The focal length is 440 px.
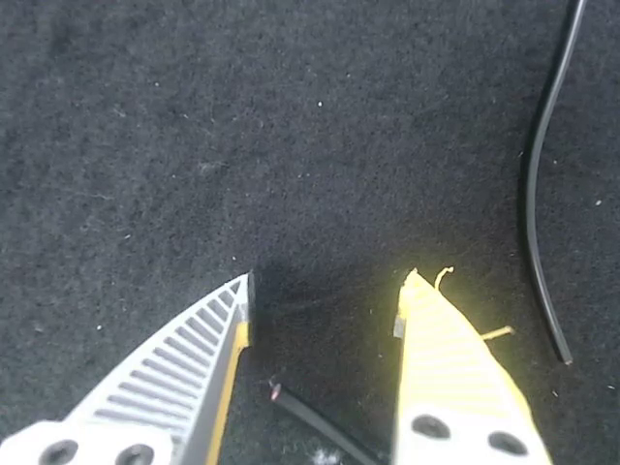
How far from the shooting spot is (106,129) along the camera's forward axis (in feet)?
0.396

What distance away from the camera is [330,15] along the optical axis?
0.410 ft

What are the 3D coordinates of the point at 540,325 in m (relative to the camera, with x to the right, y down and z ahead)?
(0.075, 0.031, 0.136)

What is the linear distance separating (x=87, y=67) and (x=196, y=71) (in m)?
0.029

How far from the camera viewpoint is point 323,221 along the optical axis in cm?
12.8

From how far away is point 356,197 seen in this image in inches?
5.06

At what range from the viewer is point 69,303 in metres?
0.123

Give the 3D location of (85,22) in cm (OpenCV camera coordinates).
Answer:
(-5.7, -5.5, 11.9)

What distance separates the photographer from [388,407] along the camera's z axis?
0.133 metres

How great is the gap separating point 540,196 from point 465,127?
32 mm

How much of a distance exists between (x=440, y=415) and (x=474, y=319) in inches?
2.66

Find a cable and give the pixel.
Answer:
(533,185)

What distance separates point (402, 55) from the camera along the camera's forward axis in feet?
0.419

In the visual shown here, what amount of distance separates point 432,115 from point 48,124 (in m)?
0.107

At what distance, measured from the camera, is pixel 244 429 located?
13.0 centimetres
